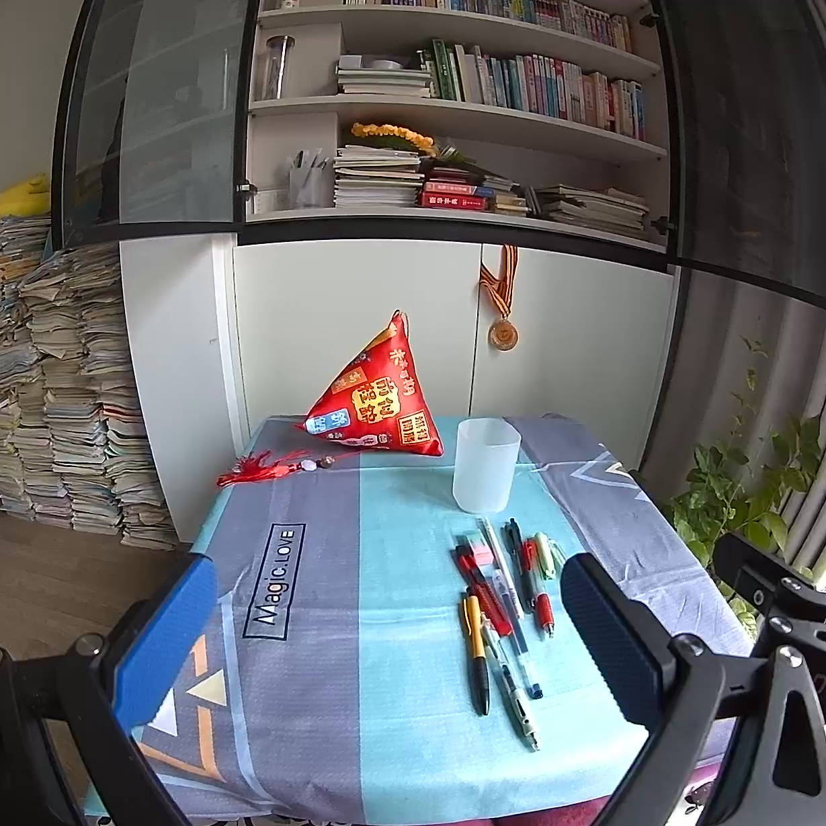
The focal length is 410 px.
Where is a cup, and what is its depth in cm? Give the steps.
Position in the image: (487, 483)
Endpoints: (481, 513), (490, 418)
Apparent size = sqrt((490 - 481)**2 + (513 - 418)**2) = 95 px
Real size ~ 11.7 cm
Depth = focal length * real size / apparent size = 410 * 11.7 / 95 = 50.5 cm
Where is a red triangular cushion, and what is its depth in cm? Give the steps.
Position in the image: (372, 408)
Endpoints: (307, 416), (417, 383)
Apparent size = sqrt((417 - 307)**2 + (416 - 383)**2) = 115 px
Real size ~ 16.0 cm
Depth = focal length * real size / apparent size = 410 * 16.0 / 115 = 57.0 cm
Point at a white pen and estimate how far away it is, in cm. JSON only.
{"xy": [517, 699], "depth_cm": 25.7}
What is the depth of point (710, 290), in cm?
76.1
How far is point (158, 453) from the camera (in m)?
0.895
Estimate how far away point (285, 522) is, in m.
0.458
